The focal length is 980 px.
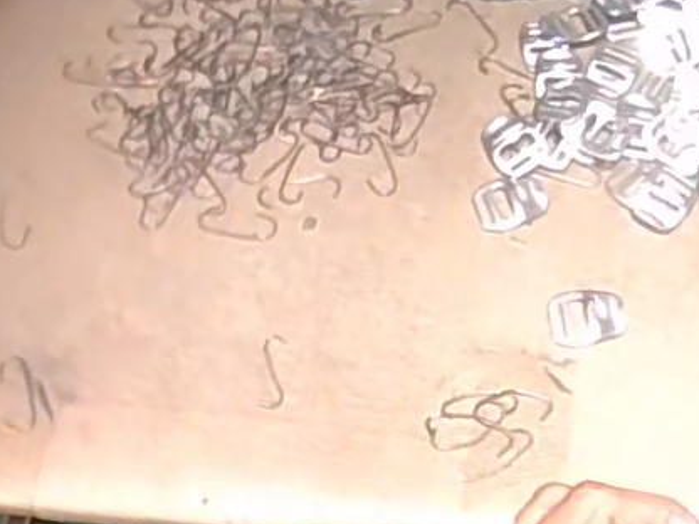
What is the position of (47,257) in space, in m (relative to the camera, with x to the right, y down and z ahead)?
(-0.156, -0.002, 0.537)

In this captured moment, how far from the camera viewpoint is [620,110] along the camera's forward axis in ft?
1.75

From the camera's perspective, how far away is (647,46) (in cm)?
55.8

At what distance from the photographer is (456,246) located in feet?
1.70

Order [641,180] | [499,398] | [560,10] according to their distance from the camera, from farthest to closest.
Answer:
[560,10] → [641,180] → [499,398]

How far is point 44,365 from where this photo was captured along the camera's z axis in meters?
0.50

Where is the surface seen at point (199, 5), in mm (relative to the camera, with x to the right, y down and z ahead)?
(-89, -155, 611)

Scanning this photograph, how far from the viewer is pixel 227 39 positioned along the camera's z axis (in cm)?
59.7

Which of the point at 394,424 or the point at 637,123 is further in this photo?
the point at 637,123

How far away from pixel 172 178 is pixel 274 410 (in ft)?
0.49

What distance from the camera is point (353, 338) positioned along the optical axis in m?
0.50

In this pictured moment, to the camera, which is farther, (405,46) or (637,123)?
(405,46)

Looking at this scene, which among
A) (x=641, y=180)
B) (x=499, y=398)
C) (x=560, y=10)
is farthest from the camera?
(x=560, y=10)

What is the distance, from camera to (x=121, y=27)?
606 millimetres

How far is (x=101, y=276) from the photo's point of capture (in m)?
0.53

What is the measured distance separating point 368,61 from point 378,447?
0.770 feet

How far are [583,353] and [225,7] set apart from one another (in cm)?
30.5

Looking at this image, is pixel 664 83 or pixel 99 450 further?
pixel 664 83

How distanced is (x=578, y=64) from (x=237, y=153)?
7.98 inches

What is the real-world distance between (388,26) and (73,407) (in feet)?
0.93

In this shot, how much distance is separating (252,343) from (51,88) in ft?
0.68

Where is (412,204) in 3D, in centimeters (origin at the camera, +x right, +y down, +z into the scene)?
(3.5, -3.1, 53.1)

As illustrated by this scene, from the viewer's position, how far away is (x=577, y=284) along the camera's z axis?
499 millimetres
